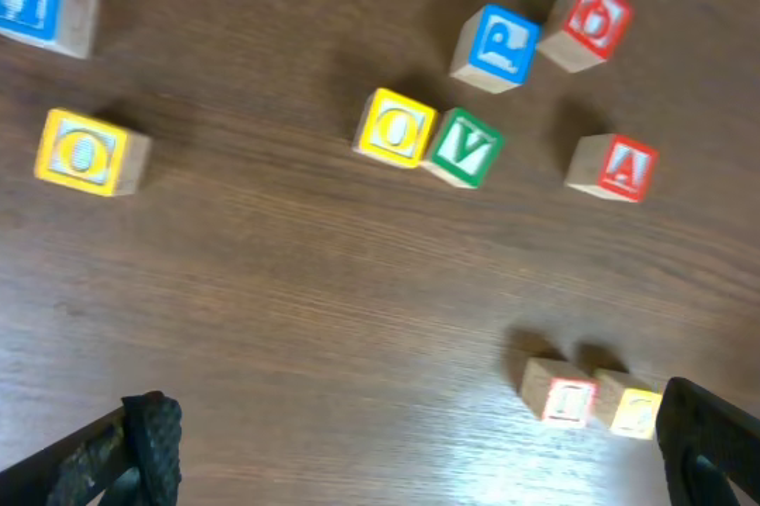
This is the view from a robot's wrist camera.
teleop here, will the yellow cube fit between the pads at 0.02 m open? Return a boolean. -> false
